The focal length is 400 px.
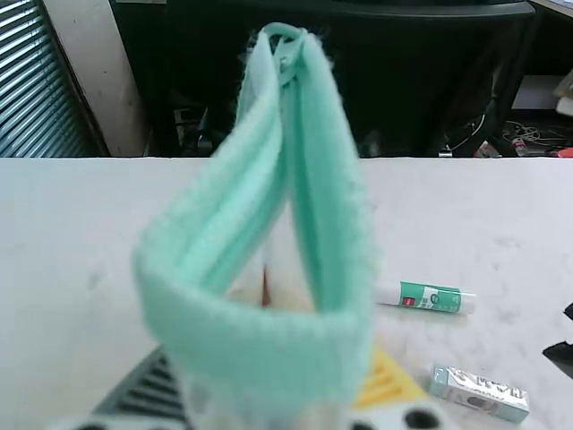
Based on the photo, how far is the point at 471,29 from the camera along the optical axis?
46.9cm

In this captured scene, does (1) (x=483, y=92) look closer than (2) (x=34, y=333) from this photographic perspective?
No

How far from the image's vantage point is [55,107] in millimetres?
1074

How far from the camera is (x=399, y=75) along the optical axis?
1.702 feet

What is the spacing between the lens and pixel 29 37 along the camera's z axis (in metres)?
0.974

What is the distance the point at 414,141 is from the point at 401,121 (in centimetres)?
4.6

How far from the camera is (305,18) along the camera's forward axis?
461 millimetres

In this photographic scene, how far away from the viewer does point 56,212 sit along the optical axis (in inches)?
16.80

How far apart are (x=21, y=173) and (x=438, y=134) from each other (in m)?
0.558

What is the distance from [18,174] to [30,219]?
104 mm

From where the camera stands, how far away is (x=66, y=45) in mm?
1097

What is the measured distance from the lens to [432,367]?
29.5 centimetres

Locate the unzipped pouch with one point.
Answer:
(269, 344)

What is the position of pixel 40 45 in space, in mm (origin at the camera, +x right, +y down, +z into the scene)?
(-615, -423, 1009)

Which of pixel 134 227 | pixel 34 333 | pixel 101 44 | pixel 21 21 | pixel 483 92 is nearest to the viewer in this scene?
pixel 34 333

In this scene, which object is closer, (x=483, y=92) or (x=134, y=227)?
(x=134, y=227)

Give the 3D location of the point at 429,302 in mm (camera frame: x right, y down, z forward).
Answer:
(114, 71, 327)

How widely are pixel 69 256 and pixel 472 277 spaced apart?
37.1cm
